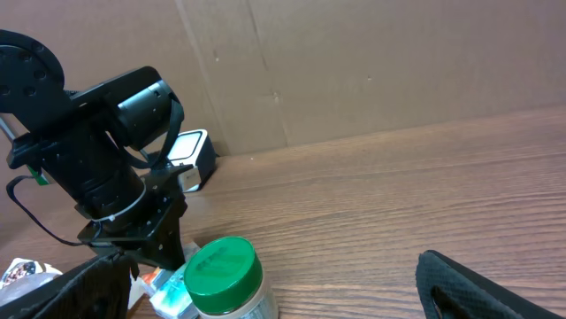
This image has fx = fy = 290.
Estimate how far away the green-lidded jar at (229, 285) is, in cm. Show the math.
Actual span: about 6.0 cm
Edge pixels: (193, 300), (263, 272)
Apparent span = sqrt((263 - 193)^2 + (300 - 272)^2) = 75 px
Depth = focal length * actual span / apparent span = 290 * 6.0 / 75 = 23.2 cm
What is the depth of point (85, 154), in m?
0.241
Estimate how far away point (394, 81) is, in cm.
55.1
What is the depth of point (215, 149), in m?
0.713
